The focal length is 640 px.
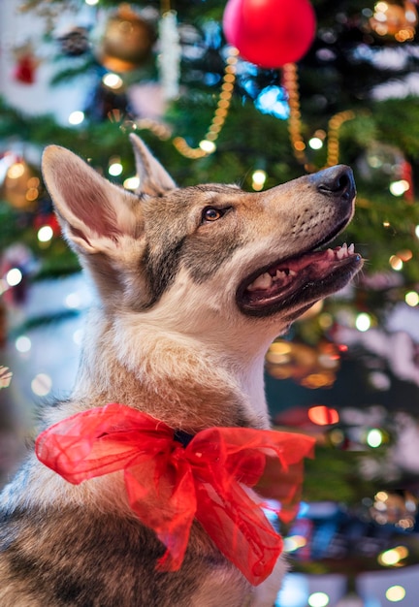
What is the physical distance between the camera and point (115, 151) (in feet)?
6.55

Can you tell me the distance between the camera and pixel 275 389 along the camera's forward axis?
2850 mm

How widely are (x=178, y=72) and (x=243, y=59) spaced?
0.34 metres

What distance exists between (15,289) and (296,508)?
2470 millimetres

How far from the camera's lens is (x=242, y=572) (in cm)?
96

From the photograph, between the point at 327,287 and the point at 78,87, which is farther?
the point at 78,87

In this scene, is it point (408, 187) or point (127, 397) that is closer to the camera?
point (127, 397)

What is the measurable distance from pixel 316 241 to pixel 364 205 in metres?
0.81

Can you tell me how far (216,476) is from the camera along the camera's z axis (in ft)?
3.22

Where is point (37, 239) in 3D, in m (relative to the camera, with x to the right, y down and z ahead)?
(-0.60, -0.22, 2.21)

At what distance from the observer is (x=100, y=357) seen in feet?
3.67

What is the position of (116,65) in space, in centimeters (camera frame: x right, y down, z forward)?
(-30, -77, 207)

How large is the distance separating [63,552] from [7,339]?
277 centimetres

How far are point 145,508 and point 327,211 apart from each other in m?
0.56

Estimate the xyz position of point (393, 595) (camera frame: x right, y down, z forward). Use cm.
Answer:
(63, 100, 218)

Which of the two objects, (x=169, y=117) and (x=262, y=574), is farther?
(x=169, y=117)

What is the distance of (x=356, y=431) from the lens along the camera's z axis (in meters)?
2.59

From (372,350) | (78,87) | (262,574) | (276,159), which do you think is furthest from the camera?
(78,87)

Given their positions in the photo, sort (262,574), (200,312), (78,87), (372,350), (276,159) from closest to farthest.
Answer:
1. (262,574)
2. (200,312)
3. (276,159)
4. (372,350)
5. (78,87)

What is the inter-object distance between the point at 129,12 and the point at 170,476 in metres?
1.68

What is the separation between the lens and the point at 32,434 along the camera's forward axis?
1.30 meters

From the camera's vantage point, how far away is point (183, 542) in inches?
35.2

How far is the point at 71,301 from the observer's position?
3.29m
